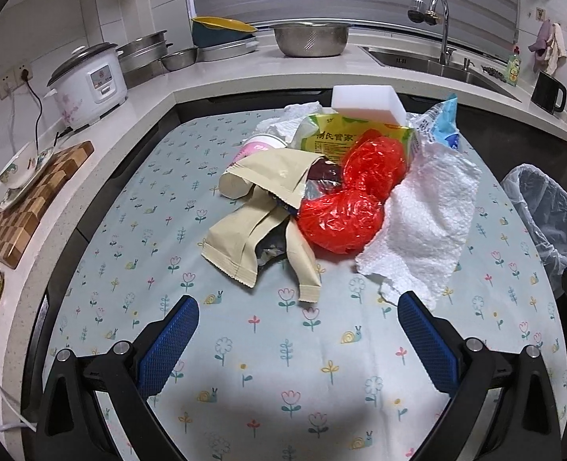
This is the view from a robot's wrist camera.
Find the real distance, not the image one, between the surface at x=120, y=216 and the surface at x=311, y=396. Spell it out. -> thirty-eight centimetres
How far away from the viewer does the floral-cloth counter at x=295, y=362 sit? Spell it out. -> nineteen centimetres
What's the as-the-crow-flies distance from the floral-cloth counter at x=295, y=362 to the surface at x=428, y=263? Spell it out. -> fifteen centimetres
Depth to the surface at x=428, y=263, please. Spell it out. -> twenty centimetres
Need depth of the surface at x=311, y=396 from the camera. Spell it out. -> seventeen centimetres
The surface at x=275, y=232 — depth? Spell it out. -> twenty-five centimetres
